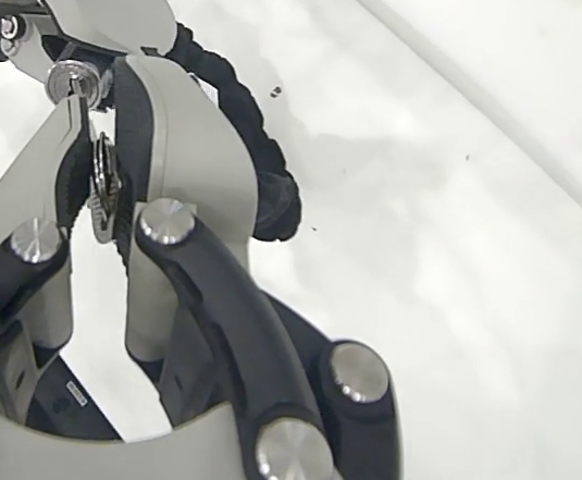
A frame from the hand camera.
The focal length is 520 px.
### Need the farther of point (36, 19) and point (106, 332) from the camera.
point (106, 332)

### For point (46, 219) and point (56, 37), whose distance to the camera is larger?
point (56, 37)

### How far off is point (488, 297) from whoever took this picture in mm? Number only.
411

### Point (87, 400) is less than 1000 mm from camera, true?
yes

